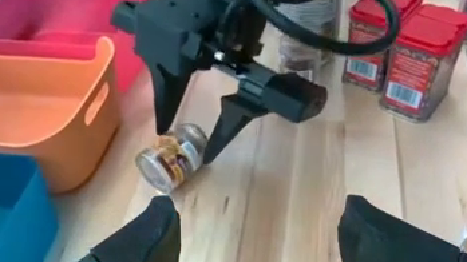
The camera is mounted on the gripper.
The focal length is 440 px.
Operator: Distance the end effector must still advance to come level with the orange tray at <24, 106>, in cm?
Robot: Roughly 35.4 cm.
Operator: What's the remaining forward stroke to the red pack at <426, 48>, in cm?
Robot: 26.0 cm in the pointing direction.
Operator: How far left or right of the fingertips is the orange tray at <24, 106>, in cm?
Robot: For the orange tray at <24, 106>: 21.9 cm left.
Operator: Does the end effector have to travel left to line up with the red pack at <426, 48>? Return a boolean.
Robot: False
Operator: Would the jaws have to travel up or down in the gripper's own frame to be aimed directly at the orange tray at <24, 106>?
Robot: It's down.
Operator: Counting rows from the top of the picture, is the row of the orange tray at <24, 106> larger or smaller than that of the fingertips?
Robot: The row number is smaller for the orange tray at <24, 106>.
